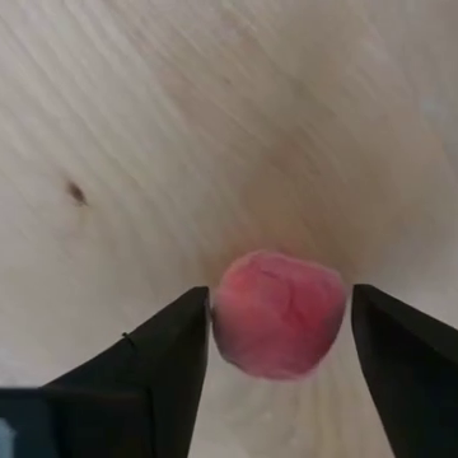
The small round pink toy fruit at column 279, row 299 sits 1.0 centimetres from the gripper's fingertips.
